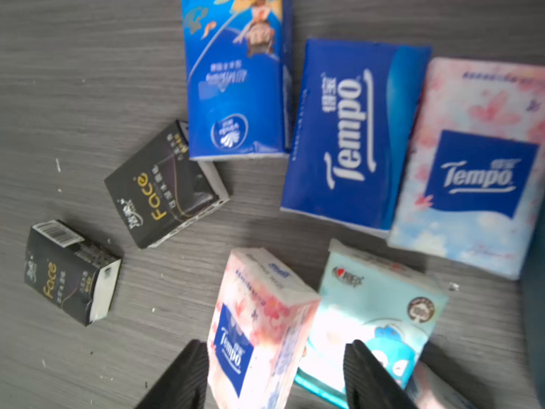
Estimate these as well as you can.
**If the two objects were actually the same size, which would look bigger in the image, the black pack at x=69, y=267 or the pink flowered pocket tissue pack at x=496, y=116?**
the pink flowered pocket tissue pack

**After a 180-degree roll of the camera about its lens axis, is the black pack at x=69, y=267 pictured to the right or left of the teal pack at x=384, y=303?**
right

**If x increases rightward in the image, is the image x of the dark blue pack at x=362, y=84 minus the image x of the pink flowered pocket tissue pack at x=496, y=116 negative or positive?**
negative

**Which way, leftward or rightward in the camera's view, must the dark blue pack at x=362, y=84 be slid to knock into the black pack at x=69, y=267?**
leftward

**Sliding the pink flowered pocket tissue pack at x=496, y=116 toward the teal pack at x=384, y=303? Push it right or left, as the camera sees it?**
left

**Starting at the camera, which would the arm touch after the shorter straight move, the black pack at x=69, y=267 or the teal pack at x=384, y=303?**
the teal pack

